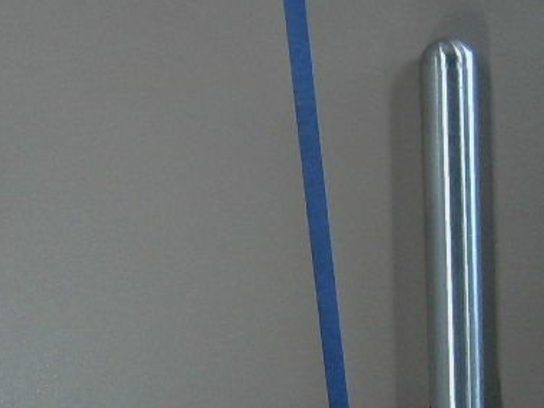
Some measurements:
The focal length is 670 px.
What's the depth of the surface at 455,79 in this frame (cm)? Approx. 29.5 cm.
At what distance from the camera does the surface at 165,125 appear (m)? Approx. 0.312 m.
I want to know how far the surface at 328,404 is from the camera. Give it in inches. Approx. 13.4 in.
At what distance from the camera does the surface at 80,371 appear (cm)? Approx. 33.3 cm.
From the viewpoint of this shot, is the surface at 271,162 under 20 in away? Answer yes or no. Yes.
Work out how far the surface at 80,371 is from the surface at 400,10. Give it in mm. Approx. 234 mm.
